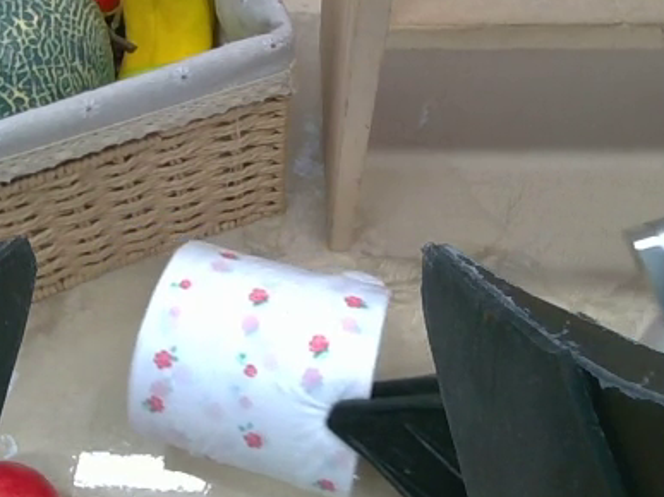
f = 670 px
Held at the same distance in front of a wrist camera, which would block more of the view, the roll or the basket near (x=126, y=170)? -> The basket.
Which would use up more space in a suitcase: the basket near (x=126, y=170) or the roll? -> The basket.
